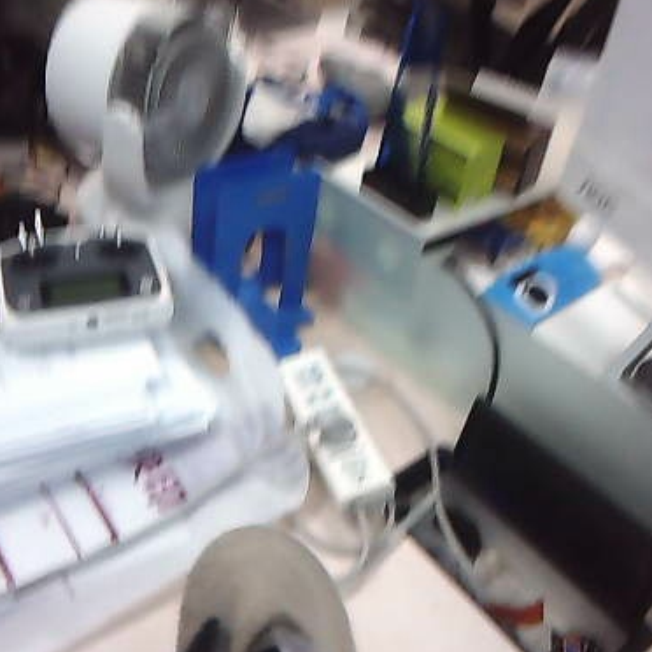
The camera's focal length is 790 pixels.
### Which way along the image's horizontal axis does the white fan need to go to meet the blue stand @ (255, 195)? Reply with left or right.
Right

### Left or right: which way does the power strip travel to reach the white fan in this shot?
Left

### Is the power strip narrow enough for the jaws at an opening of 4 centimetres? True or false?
False

